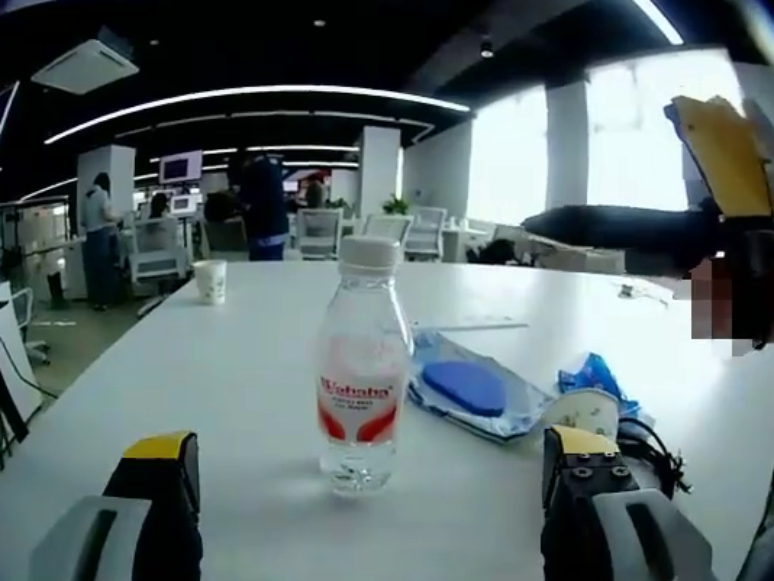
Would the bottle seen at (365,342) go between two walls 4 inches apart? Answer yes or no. yes
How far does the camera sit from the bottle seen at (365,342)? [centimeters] About 15 centimeters.
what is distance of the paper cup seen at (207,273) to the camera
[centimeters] The camera is 55 centimeters from the paper cup seen at (207,273).
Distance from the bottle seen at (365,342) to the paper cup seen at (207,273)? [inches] That's roughly 20 inches.
